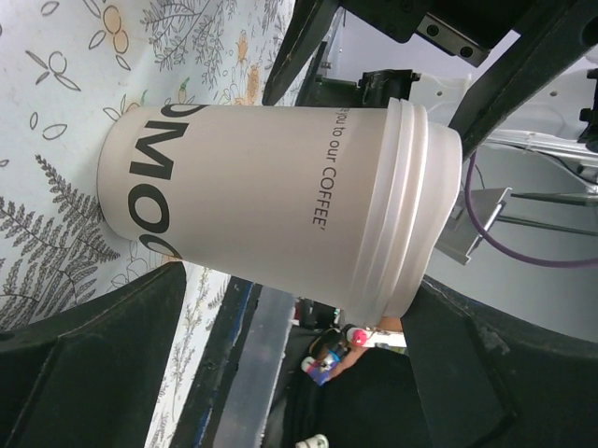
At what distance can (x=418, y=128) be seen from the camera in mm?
111

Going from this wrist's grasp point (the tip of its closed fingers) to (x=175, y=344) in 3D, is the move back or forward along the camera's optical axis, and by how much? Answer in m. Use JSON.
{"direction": "forward", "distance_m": 0.089}

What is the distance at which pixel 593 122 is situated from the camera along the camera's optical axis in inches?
15.06

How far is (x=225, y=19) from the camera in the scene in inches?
8.69

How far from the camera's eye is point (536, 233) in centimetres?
242.1

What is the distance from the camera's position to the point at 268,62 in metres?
0.320

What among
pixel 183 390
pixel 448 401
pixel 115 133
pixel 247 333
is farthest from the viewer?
pixel 247 333

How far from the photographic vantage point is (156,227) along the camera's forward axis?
137mm

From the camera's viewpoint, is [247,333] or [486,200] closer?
[247,333]

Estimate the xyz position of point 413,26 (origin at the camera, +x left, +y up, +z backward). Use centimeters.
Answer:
(-6.0, 9.9, -17.9)

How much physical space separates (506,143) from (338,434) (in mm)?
855

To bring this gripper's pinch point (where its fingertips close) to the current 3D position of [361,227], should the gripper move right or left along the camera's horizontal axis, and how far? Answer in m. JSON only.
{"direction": "right", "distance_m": 0.022}

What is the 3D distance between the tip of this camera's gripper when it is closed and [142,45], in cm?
11.1

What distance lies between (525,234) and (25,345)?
287.8 centimetres

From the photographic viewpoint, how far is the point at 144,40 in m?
0.151

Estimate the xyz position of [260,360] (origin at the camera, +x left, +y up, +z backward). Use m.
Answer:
(0.048, -0.203, -0.558)

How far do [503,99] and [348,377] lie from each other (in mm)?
1073

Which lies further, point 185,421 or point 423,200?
point 185,421

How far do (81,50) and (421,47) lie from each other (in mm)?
758

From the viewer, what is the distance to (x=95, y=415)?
0.082 meters

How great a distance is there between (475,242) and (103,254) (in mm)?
822

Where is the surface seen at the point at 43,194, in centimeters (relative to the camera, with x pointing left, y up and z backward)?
(8.0, 1.1, -11.7)

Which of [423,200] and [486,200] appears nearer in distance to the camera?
[423,200]

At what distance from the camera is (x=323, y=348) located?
110.9cm

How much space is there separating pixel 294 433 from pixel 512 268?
2.087m

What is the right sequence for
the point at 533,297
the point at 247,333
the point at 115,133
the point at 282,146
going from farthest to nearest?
the point at 533,297
the point at 247,333
the point at 115,133
the point at 282,146

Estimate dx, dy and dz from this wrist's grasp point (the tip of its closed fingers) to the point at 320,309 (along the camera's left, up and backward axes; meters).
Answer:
(-0.088, -0.231, -0.966)
